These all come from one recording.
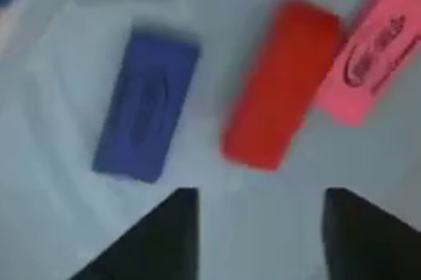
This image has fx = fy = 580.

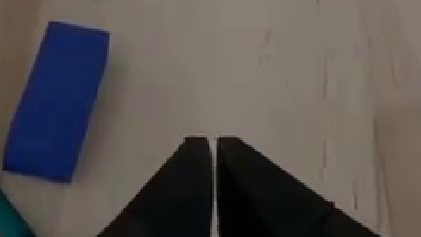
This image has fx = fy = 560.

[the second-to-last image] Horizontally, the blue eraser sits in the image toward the left.
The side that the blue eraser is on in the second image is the left.
